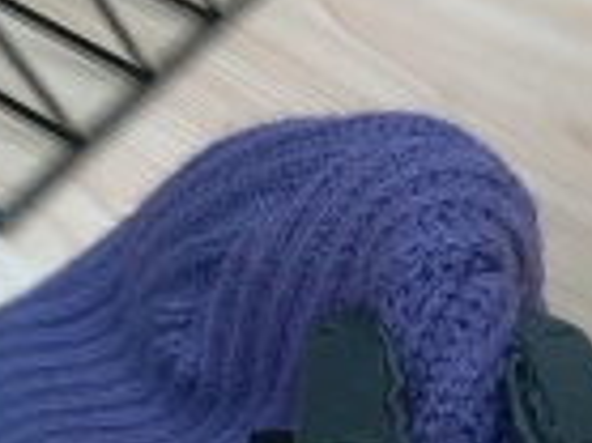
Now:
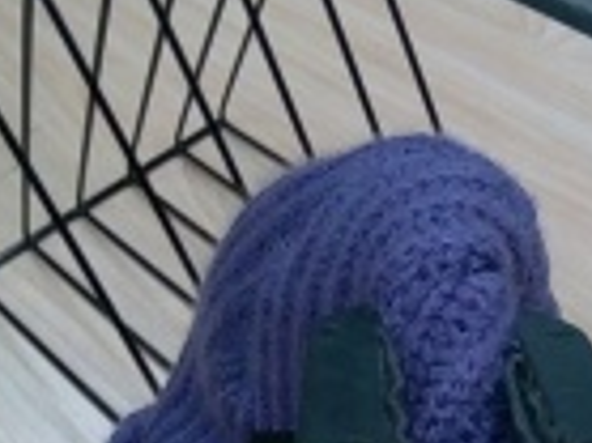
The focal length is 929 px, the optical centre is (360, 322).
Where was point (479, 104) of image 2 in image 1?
out of view
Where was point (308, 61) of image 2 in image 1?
out of view
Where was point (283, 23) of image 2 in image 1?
out of view
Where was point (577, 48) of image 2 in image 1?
out of view
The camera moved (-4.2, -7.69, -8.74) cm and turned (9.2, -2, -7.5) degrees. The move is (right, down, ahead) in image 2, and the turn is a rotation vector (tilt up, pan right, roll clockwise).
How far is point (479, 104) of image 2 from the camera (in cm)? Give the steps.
Same point in image 1: out of view, so can't triangulate
Estimated depth ≈ 51.0 cm
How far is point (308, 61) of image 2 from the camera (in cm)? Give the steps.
Same point in image 1: out of view, so can't triangulate
Estimated depth ≈ 53.6 cm
